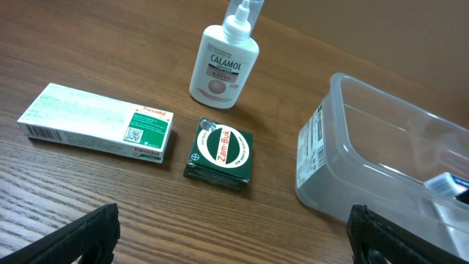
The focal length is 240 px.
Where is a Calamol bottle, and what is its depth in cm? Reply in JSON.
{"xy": [223, 62], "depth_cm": 25.4}
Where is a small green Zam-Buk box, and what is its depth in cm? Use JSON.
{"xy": [219, 149], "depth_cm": 23.8}
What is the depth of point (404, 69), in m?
0.596
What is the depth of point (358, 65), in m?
0.556
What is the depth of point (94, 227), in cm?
7.9
